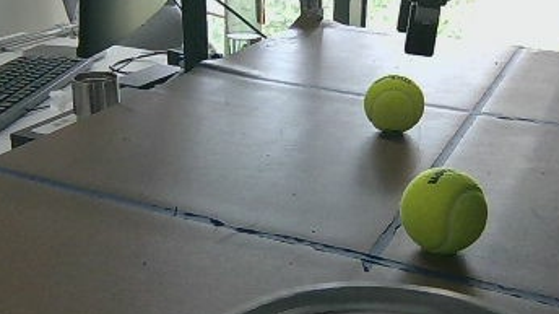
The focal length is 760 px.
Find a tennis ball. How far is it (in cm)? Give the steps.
Pixel: (444, 212)
Edges: (413, 179), (474, 240)
Span in the image = sqrt((474 - 413)^2 + (240 - 179)^2) = 86 px
Actual span: about 6.5 cm
Distance = focal length * actual span / span in the image = 760 * 6.5 / 86 = 57.4 cm
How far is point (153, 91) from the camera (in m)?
0.971
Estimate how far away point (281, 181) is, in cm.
72.0
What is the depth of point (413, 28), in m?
0.550
